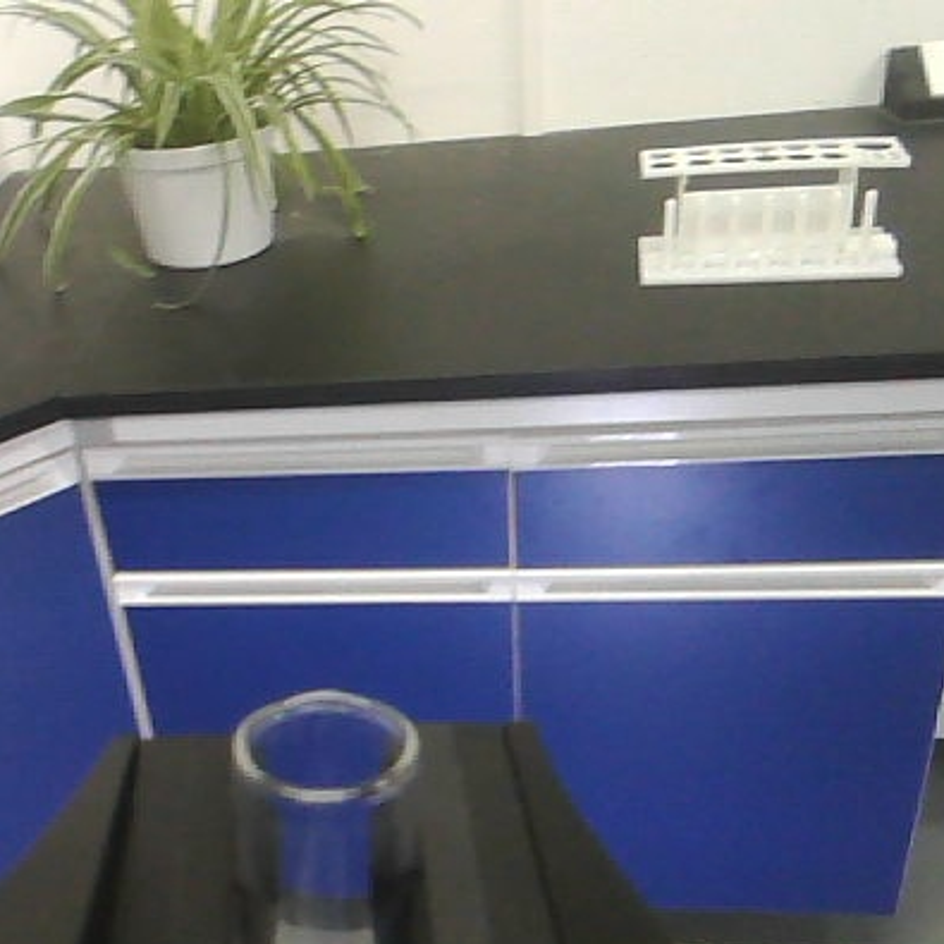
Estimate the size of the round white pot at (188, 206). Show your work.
Physical size ≈ 14.5 cm
Opposite edges: (135, 212), (272, 198)
Apparent size = √((272 - 135)² + (212 - 198)²) = 138 px
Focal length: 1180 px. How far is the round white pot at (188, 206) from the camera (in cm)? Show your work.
Depth = focal length · physical size / apparent size = 1180 · 14.5 / 138 = 124.0 cm
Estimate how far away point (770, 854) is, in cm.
122.9
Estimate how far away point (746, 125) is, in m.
1.46
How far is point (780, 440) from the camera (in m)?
0.97
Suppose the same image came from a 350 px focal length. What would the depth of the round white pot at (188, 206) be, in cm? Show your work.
Depth = focal length · physical size / apparent size = 350 · 14.5 / 138 = 36.8 cm
